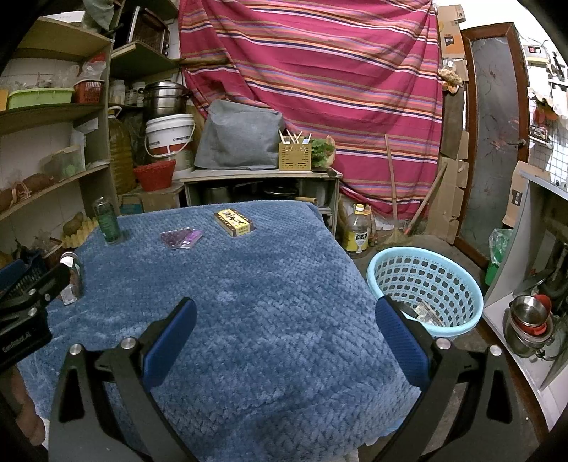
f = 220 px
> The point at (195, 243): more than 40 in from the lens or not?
no
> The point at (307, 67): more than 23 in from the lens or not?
yes
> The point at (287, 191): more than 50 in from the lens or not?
no
